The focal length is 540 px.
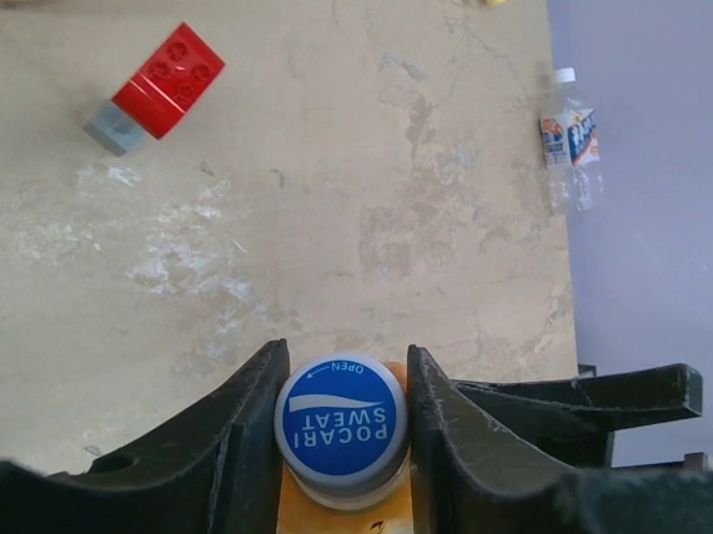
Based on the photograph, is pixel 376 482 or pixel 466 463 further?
pixel 376 482

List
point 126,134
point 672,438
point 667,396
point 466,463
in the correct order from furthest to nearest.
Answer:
point 672,438
point 126,134
point 667,396
point 466,463

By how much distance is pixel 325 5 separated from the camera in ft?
1.74

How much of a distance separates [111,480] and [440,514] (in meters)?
0.04

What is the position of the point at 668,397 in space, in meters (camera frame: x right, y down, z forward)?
(0.128, 0.054, 0.214)

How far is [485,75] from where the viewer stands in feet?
2.22

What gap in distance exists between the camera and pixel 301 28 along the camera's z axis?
513 millimetres

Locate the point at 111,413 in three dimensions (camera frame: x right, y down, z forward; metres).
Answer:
(-0.188, 0.113, 0.417)

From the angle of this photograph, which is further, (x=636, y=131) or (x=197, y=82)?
(x=636, y=131)

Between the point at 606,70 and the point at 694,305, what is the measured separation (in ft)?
1.14

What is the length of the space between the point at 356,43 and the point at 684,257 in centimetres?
51.7

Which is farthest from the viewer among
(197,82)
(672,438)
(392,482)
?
(672,438)

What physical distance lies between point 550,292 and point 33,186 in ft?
2.12

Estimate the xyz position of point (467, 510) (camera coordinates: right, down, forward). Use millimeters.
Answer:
(12, 26, 57)

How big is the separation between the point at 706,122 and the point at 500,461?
75.1cm

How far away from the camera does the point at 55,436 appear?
39.4 cm

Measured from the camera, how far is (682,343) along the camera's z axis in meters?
0.72

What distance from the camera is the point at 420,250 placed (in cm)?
61.2

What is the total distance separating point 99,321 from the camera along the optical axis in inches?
16.17

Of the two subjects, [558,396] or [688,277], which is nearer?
[558,396]

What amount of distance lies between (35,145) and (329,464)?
37.5 centimetres

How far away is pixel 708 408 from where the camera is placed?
28.02 inches

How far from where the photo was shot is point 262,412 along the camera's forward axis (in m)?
0.10
